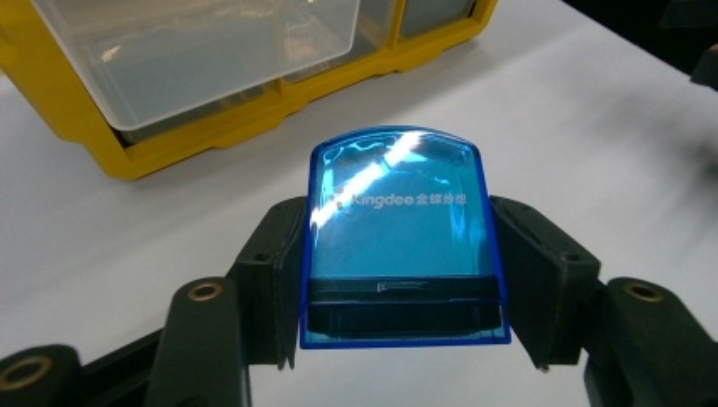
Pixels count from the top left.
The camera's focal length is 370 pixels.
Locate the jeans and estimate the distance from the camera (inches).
The camera can't see the jeans from here.
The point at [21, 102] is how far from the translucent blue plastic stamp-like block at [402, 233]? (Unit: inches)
13.9 inches
